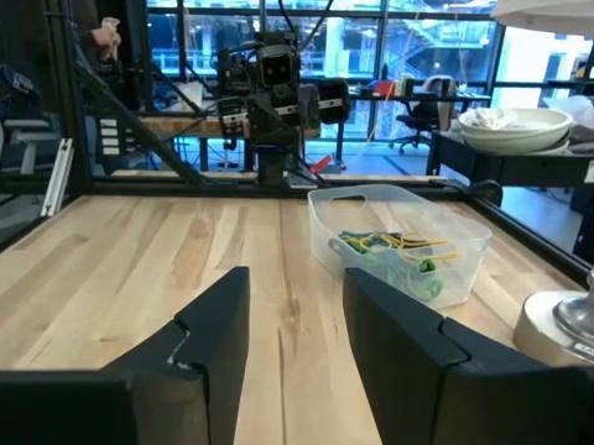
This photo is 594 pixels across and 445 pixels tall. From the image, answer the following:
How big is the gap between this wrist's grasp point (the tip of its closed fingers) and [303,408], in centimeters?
22.7

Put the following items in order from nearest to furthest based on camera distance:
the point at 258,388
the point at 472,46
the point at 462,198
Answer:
the point at 258,388
the point at 462,198
the point at 472,46

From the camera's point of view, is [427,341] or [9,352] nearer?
[427,341]

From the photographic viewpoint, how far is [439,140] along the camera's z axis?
5.113ft

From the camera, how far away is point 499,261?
55.3 centimetres

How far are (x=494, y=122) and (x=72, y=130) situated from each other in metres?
1.217

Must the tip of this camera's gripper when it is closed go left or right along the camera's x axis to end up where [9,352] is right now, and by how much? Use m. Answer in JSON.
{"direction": "left", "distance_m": 0.254}

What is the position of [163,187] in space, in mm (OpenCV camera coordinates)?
(-254, -67, 751)

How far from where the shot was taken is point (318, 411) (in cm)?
30.0

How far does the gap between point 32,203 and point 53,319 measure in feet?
1.863

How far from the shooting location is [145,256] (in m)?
0.514

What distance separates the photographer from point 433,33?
458.0 centimetres

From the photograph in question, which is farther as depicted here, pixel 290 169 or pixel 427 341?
pixel 290 169

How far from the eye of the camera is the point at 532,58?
460.5cm

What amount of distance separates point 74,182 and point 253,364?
572 millimetres

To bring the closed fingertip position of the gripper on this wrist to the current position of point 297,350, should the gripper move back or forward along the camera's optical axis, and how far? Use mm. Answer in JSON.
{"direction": "forward", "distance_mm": 253}

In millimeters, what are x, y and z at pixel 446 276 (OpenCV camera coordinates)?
(156, 57, 436)

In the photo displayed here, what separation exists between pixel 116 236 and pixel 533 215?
225.2 centimetres

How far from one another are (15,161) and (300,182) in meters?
2.209

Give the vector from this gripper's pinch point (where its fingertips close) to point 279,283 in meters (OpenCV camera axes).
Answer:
(-0.025, 0.053, 0.361)

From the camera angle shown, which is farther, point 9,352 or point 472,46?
point 472,46

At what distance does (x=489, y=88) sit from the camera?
4.686m

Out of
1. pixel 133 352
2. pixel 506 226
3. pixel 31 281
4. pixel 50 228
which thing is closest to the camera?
pixel 133 352

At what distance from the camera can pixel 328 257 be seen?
50.6 cm

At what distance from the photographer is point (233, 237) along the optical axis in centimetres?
58.2

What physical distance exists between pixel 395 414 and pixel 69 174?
0.783 m

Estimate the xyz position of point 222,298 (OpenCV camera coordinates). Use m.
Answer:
(-0.015, 0.015, 0.081)
